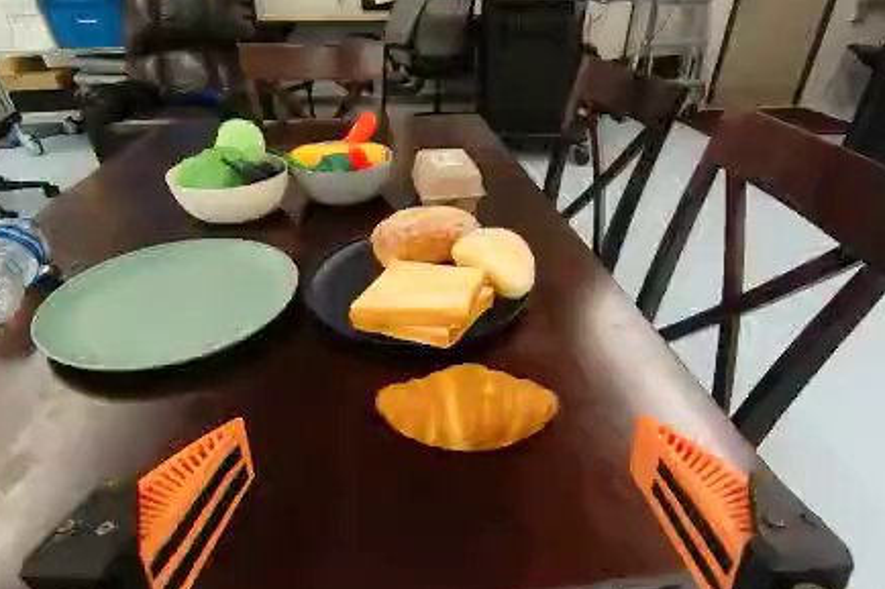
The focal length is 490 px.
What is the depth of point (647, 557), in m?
0.31
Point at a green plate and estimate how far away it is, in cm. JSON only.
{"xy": [174, 302], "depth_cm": 52.0}
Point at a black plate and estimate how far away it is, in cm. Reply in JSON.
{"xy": [345, 268], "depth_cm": 59.0}
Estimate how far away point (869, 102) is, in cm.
261.1
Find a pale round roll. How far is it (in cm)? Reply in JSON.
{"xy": [492, 247], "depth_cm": 53.7}
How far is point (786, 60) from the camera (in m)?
4.58
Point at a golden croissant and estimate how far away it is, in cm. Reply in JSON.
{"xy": [467, 408], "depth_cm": 36.0}
